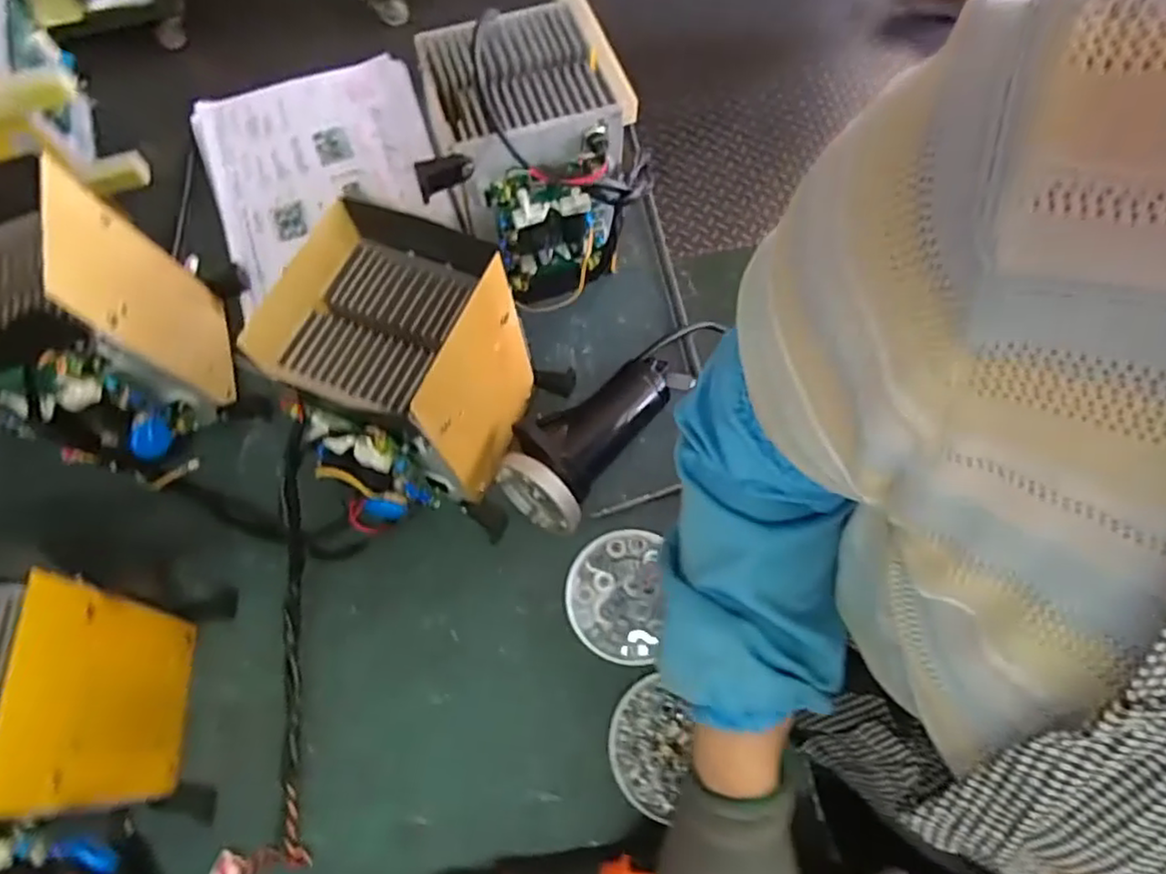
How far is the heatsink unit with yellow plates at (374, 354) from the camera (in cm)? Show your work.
Edges: (291, 258), (527, 406)
True size ~ 21.1 cm
Apparent size = sqrt((527 - 291)**2 + (406 - 258)**2) = 279 px
Focal length ~ 680 px
Depth = focal length * true size / apparent size = 680 * 21.1 / 279 = 51.4 cm
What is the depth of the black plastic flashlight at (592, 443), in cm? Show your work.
Edges: (650, 356), (529, 521)
True size ~ 16.4 cm
Apparent size = sqrt((650 - 529)**2 + (521 - 356)**2) = 205 px
Depth = focal length * true size / apparent size = 680 * 16.4 / 205 = 54.4 cm
